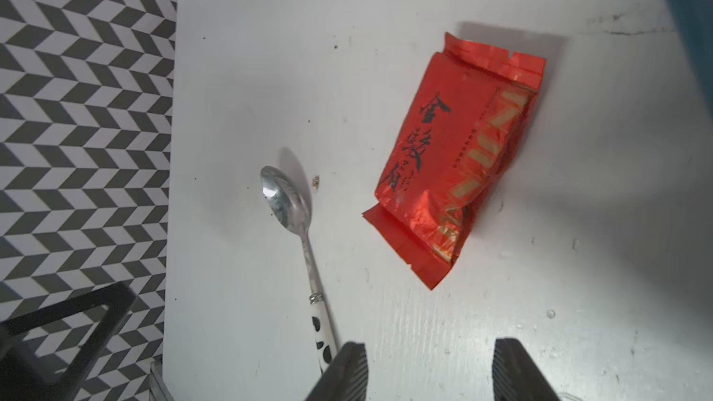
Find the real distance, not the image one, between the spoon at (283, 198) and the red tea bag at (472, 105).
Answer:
Straight line: 16.9 cm.
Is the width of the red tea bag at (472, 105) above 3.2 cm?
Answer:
Yes.
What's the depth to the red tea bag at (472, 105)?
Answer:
Approximately 12.6 cm.
